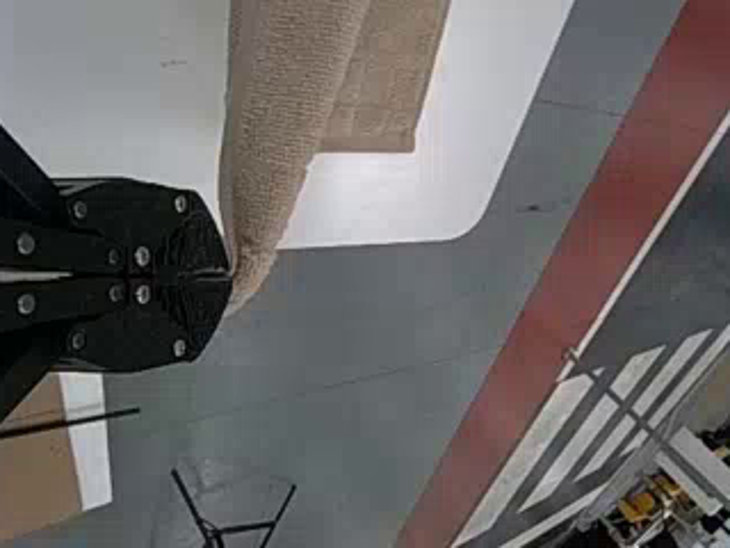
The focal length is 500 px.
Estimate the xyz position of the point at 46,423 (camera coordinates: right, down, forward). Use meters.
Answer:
(-0.846, 0.398, 1.365)

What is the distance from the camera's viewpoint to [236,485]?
213.3cm

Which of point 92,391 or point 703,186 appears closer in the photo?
point 92,391

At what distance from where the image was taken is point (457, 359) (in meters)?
2.430

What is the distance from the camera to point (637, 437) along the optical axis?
5.902m

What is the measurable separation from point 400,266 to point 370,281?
0.408 feet

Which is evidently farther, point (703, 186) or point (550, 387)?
point (550, 387)

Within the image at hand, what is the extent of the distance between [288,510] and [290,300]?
1383 mm

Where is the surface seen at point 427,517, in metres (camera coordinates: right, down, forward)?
(0.471, 1.813, 3.665)

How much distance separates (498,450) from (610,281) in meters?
1.533

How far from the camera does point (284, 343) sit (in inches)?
69.50

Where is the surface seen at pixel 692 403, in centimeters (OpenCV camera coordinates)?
(429.3, 169.3, 620.4)

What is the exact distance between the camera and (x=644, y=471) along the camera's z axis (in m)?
7.007

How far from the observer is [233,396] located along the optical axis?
5.913 feet

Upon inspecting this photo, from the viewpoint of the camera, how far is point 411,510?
331.6 centimetres

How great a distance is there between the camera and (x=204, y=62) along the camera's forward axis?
312 mm

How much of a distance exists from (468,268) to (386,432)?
1.023 metres

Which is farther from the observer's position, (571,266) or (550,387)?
(550,387)

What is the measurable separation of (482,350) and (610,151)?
1115 mm

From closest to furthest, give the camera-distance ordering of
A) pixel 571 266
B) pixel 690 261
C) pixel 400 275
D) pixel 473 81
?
pixel 473 81 → pixel 400 275 → pixel 571 266 → pixel 690 261

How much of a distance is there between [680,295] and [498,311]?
7.242ft

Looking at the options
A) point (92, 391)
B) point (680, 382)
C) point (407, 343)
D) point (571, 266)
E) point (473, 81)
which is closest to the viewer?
point (473, 81)

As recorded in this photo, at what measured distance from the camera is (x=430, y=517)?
368.5 centimetres
